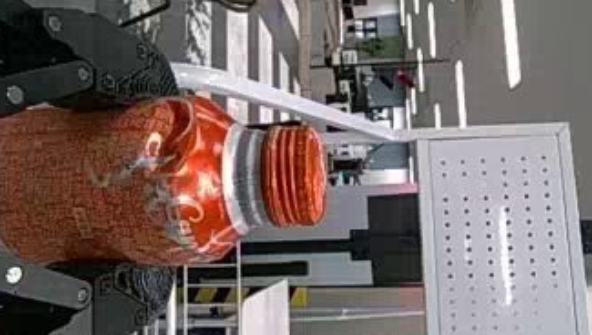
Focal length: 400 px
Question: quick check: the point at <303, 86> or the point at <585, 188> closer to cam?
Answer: The point at <585, 188>.

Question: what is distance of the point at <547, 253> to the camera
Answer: Approx. 0.47 m.

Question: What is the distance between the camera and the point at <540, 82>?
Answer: Approx. 3.30 m.

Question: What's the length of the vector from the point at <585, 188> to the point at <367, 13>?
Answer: Approx. 6.71 m.

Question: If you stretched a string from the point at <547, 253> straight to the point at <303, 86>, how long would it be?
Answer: Approx. 5.92 m.

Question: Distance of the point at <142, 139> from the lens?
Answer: Approx. 0.12 m.

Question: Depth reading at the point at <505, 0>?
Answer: Approx. 3.90 m.

